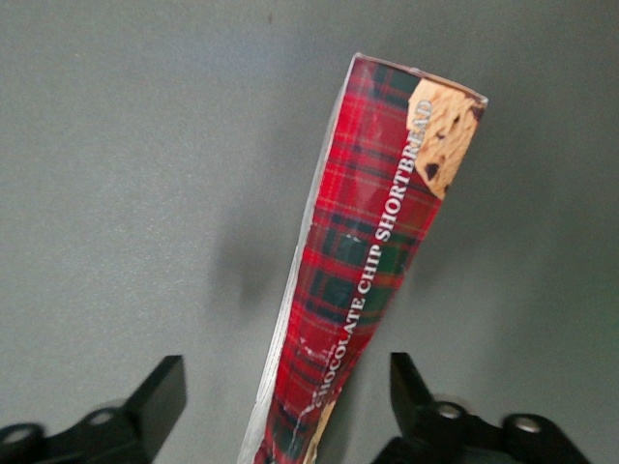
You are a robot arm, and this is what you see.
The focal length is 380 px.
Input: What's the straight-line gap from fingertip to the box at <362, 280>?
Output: approx. 5.8 centimeters
